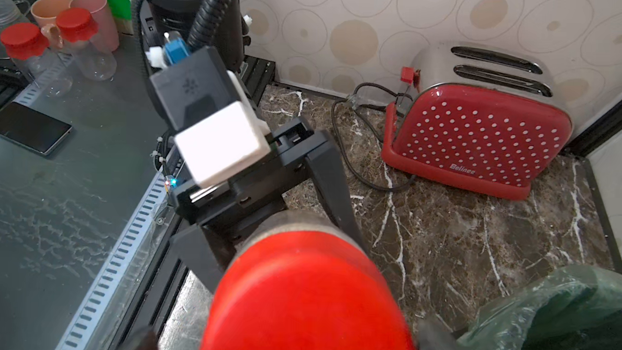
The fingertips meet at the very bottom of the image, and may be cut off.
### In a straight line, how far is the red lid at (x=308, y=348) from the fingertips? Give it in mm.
roughly 20 mm

